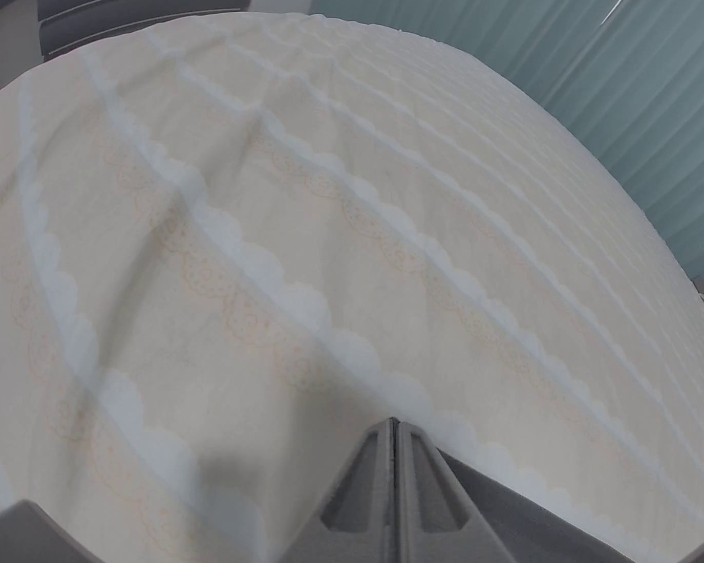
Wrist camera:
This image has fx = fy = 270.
estimated depth of the spot at (220, 404): 9 centimetres.
more distant of the spot at (456, 159) / the spot at (406, 242): The spot at (456, 159).
the spot at (600, 238) camera range: 27 centimetres.
the spot at (430, 316) depth: 13 centimetres.
the spot at (572, 466) range from camera: 10 centimetres.
the spot at (540, 157) range from camera: 34 centimetres.
distance between the spot at (430, 316) and the spot at (540, 157): 40 centimetres.
